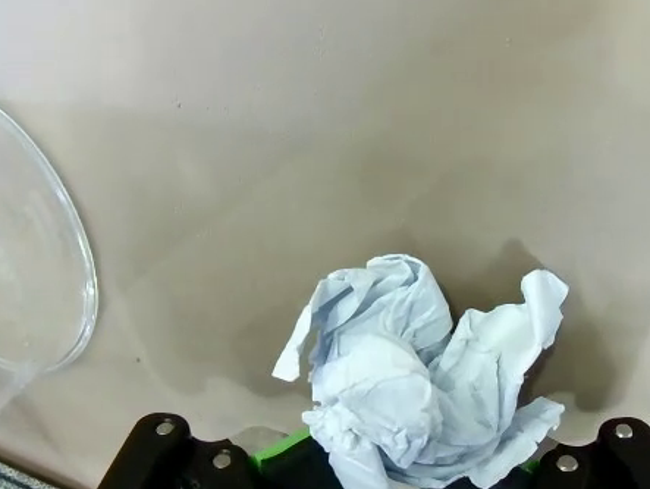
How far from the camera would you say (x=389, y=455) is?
0.331 ft

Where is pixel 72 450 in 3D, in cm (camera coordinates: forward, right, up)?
(13.5, -7.4, -5.9)

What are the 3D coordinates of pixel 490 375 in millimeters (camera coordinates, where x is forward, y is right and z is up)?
(106, 35, -27)

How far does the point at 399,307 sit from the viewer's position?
11.0 centimetres

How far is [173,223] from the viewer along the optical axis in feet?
0.353

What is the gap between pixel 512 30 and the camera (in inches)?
3.59

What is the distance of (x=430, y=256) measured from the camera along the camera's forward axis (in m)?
0.110

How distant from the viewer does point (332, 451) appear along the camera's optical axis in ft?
0.340

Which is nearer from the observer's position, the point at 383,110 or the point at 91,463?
the point at 383,110

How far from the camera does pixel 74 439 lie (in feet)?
0.438

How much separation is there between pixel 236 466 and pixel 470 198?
72 mm

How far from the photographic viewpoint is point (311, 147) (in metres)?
0.101

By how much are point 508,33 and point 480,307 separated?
5.9cm

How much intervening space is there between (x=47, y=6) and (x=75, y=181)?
0.121 ft

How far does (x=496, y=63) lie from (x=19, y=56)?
0.312 feet

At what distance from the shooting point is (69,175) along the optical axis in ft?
0.337

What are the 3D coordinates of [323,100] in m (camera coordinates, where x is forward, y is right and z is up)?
(0.097, 0.000, 0.027)

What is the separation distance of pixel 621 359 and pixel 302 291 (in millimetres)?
85

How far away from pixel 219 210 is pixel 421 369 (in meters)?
0.052

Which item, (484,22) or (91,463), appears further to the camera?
(91,463)
